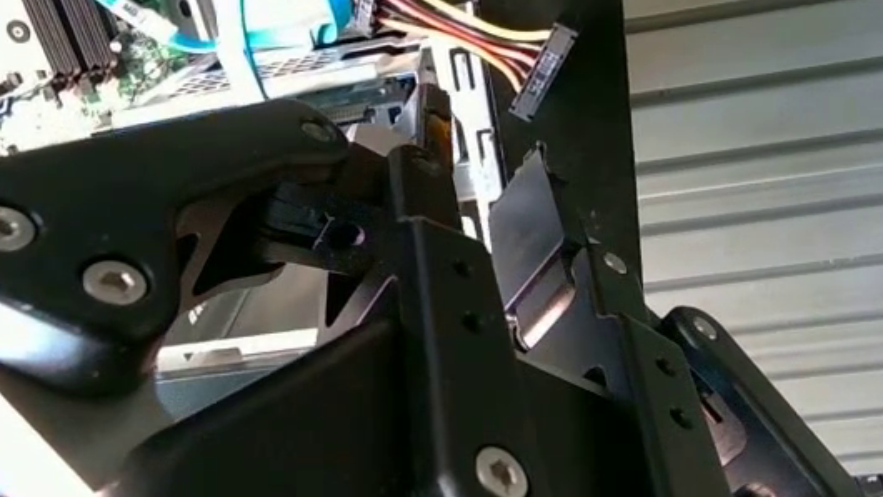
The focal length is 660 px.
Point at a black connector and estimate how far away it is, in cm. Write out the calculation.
Pixel: (527, 102)
Edges: (519, 117), (567, 28)
Size in pixels = √((567 - 519)² + (117 - 28)²) = 101 px
Real size ≈ 2.4 cm
Depth = focal length · real size / size in pixels = 660 · 2.4 / 101 = 15.7 cm
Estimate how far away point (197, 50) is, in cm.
28.0
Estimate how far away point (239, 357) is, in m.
0.222
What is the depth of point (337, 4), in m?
0.227
